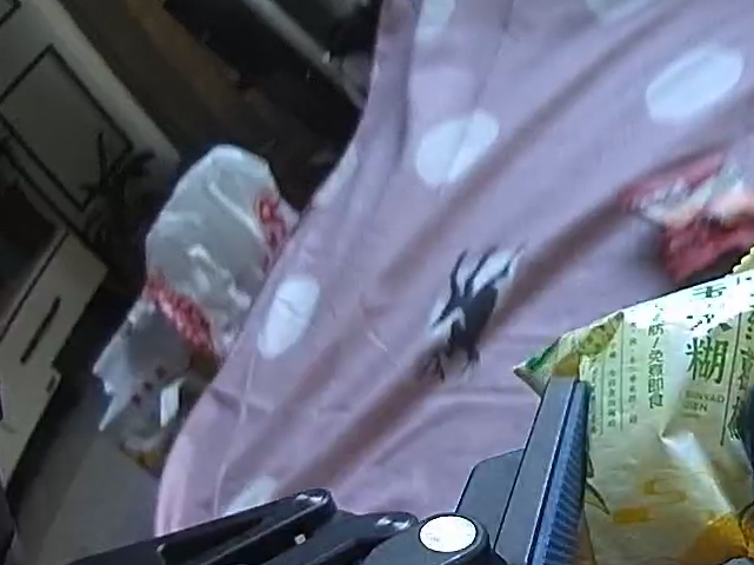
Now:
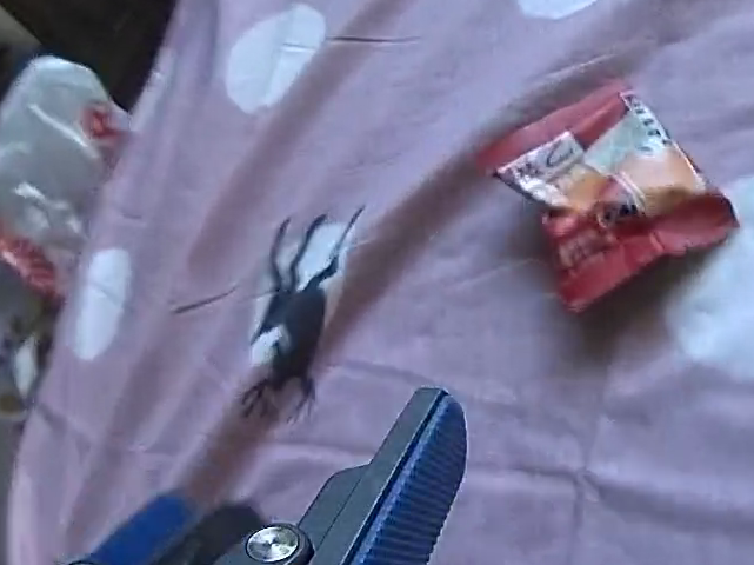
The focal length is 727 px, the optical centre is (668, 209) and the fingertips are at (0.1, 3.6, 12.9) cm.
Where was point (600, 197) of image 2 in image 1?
[698, 216]
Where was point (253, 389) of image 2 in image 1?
[430, 354]
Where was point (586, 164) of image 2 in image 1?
[691, 199]
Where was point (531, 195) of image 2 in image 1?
[653, 222]
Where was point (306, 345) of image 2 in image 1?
[476, 327]
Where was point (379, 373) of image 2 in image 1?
[532, 342]
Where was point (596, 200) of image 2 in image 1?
[696, 217]
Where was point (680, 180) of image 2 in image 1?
[752, 204]
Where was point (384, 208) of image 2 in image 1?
[544, 236]
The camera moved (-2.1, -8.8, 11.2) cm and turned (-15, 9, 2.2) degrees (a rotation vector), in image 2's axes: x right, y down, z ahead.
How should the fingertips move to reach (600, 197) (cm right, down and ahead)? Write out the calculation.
Match in image 1: (698, 216)
Lens distortion: small
Without the rotation = (698, 216) rotated by (15, -9, -2.2) degrees = (578, 22)
Parallax in y = 22 - 197 = -175 px
Pixels from centre = 22 - 209 = -187 px
Depth = (focal length * move down - pixels from centre * move ahead) / parallax = (727 * (-8.8) - (-187) * 11.2) / (-175) = (-6397.6 - (-2094.4)) / (-175) = -4303.2 / (-175) = 24.6 cm
Right of the camera = (x - centre x) * depth / focal length = (600 - 668) * 24.6 / 727 = -2.3 cm
Down from the camera = (y - centre y) * depth / focal length = (197 - 209) * 24.6 / 727 = -0.4 cm
Offset = (right, down, depth) - fingertips = (-2.3, -0.4, 24.6) - (0.1, 3.6, 12.9) = (-2.4, -4.0, 11.7) cm
If I closed now, would that point be between the fingertips? no
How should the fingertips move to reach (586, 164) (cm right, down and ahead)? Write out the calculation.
Match in image 1: (691, 199)
Lens distortion: small
Without the rotation = (691, 199) rotated by (15, -9, -2.2) degrees = (570, 4)
Parallax in y = 4 - 164 = -160 px
Pixels from centre = 4 - 209 = -205 px
Depth = (focal length * move down - pixels from centre * move ahead) / parallax = (727 * (-8.8) - (-205) * 11.2) / (-160) = (-6397.6 - (-2296)) / (-160) = -4101.6 / (-160) = 25.6 cm
Right of the camera = (x - centre x) * depth / focal length = (586 - 668) * 25.6 / 727 = -2.9 cm
Down from the camera = (y - centre y) * depth / focal length = (164 - 209) * 25.6 / 727 = -1.6 cm
Offset = (right, down, depth) - fingertips = (-2.9, -1.6, 25.6) - (0.1, 3.6, 12.9) = (-3.0, -5.2, 12.7) cm
If I closed now, would that point be between the fingertips? no
